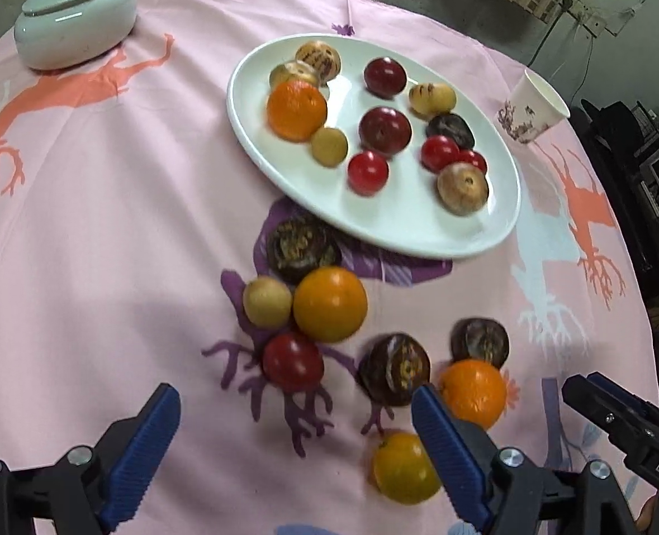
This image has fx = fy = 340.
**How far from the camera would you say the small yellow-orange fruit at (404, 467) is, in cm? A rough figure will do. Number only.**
15

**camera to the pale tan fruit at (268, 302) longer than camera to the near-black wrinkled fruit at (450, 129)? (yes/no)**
no

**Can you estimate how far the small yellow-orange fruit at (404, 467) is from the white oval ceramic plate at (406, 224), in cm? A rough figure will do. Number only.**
16

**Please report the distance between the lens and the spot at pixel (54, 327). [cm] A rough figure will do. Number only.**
15

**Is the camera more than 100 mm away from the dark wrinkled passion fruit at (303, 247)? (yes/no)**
yes

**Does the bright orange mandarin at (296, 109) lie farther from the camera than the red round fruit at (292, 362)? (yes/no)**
yes

